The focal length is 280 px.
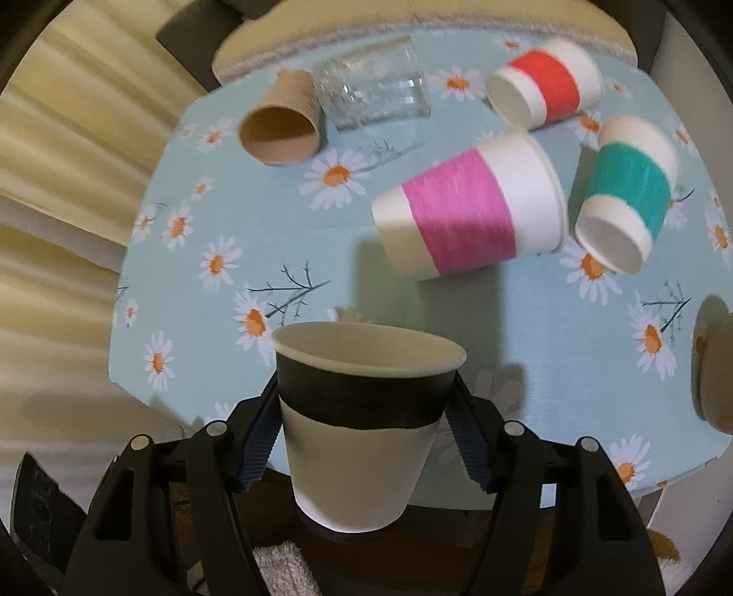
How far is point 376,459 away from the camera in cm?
8.0

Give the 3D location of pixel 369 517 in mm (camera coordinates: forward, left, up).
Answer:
(90, -3, -86)

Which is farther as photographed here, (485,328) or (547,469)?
(485,328)

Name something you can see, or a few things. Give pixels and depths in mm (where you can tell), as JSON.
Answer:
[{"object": "black band", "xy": [366, 400]}, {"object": "teal-banded cup", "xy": [628, 193]}, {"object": "brown cup", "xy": [284, 124], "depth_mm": 215}, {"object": "daisy tablecloth", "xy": [238, 220], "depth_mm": 235}, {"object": "clear glass", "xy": [376, 87]}, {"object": "red-banded cup", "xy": [545, 83]}]

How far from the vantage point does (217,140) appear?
28.2 cm

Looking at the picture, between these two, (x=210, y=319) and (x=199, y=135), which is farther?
(x=199, y=135)

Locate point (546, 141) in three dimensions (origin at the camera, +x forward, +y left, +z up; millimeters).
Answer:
(166, -151, 134)

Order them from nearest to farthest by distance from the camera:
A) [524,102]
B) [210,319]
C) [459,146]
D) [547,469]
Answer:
[547,469]
[524,102]
[459,146]
[210,319]

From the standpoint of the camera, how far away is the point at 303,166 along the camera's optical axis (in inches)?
8.90

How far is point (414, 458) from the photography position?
8.8cm

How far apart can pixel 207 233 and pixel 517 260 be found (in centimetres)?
27.4

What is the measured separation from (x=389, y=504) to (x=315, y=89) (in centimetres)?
27.3

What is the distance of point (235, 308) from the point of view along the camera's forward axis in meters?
0.217

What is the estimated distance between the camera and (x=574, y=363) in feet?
0.453

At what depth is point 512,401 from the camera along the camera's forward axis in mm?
147

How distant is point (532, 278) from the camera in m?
0.157

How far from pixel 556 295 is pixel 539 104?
0.138 m

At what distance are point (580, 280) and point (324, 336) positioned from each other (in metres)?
0.166
